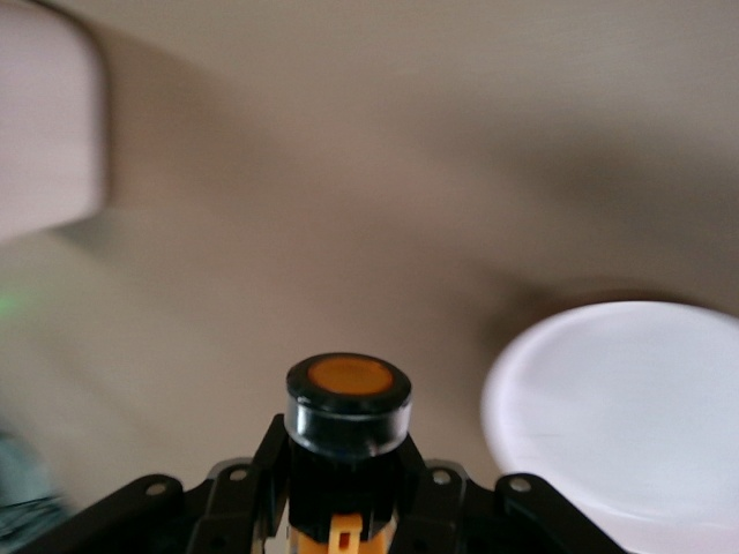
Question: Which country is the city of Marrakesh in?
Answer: Marrakesh is in Morocco.

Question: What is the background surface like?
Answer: A plain beige-brown surface

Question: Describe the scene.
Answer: A black gripper at the bottom holds a small dark cylinder with an orange circle on top. To the right is a round white object like a plate or lid, and a pale pinkish object with rounded corners is at the upper left. The plain beige-brown background is blurry, with some bluish-grey material at the lower left edge.

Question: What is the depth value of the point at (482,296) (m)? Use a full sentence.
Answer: The scene depth at the point at (482,296) is 0.309 meters.

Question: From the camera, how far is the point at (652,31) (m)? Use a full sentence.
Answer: From the lens, the point at (652,31) is about 0.222 meters away.

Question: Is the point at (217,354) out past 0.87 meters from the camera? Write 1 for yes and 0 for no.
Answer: 0

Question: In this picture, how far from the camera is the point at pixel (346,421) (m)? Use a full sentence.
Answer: The distance from the camera to the point at pixel (346,421) comes out to 0.114 meters.

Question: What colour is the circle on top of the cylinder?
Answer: The circle is orange.

